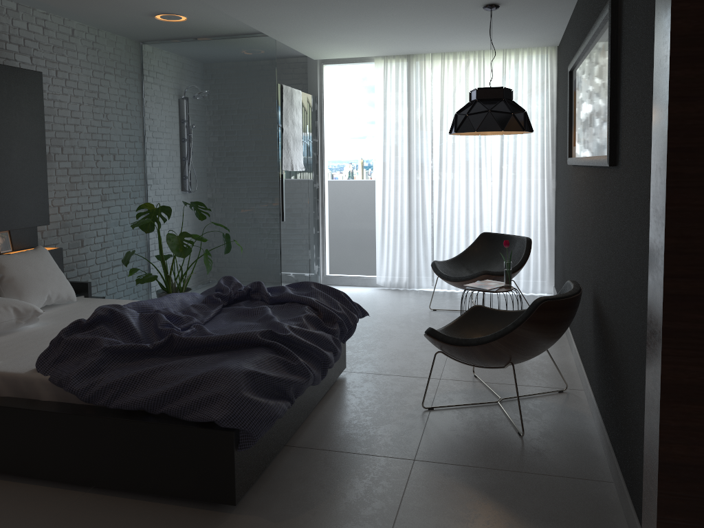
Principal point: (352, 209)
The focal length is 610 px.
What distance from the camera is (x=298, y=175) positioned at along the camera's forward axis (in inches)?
241

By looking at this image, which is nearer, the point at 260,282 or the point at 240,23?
the point at 260,282

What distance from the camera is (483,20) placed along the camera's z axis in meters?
4.80

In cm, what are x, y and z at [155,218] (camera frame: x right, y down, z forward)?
(-174, 8, 538)

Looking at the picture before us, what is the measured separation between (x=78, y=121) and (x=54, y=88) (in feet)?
1.16

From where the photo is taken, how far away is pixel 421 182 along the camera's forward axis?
20.9 ft

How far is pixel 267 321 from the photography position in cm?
312

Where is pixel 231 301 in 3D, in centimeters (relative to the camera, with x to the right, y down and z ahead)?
(-72, 55, 362)

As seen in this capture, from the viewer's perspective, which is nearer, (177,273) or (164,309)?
(164,309)

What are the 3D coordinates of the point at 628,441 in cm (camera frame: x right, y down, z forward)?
(106, 89, 232)

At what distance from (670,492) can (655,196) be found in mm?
481

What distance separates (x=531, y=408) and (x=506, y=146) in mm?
3386

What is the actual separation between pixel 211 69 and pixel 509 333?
3933 mm

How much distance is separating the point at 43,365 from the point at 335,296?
5.17ft

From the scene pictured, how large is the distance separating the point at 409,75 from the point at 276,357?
4.27m

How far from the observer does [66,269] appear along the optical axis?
491 cm

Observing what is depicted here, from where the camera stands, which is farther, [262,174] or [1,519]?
[262,174]

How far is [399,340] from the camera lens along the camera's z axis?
4.66m

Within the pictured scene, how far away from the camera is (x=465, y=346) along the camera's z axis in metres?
3.13

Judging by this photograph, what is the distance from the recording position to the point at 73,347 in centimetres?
275

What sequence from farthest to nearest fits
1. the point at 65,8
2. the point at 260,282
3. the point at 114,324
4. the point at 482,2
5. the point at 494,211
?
the point at 494,211 > the point at 65,8 > the point at 482,2 > the point at 260,282 > the point at 114,324

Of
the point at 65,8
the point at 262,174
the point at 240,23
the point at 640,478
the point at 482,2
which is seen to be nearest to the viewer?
the point at 640,478

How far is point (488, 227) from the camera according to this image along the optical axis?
628cm
